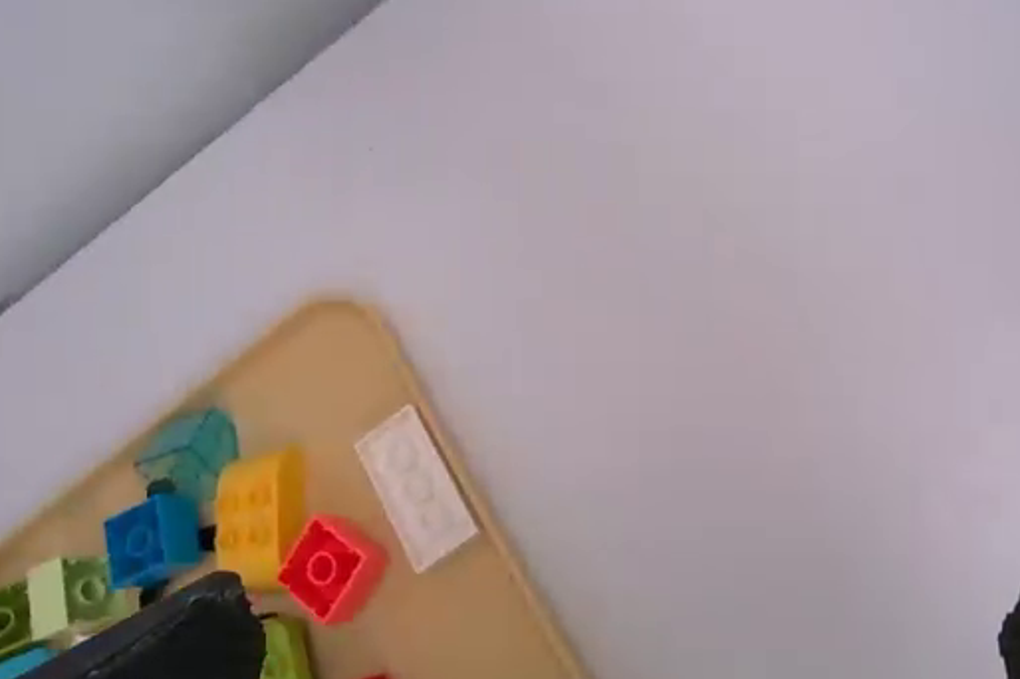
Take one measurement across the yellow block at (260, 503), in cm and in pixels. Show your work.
Real size ≈ 5.6 cm
Edge pixels: (260, 457), (260, 588)
Size in the image = 588 - 457 = 131 px
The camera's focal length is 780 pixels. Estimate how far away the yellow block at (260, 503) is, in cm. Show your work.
Depth = focal length × real size / size in the image = 780 × 5.6 / 131 = 33.3 cm
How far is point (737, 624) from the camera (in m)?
0.294
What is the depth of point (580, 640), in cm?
30.8
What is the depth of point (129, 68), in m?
0.392
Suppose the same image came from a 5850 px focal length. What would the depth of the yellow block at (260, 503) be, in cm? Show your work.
Depth = focal length × real size / size in the image = 5850 × 5.6 / 131 = 250.1 cm
